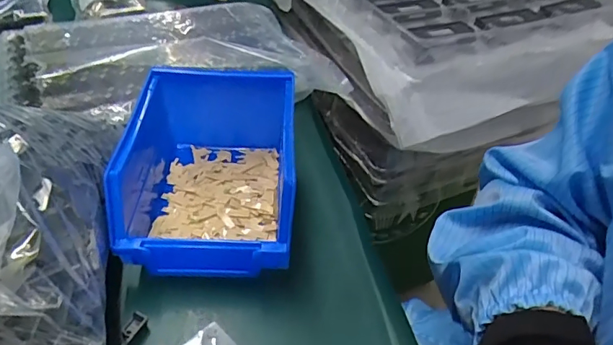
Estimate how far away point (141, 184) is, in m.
0.300
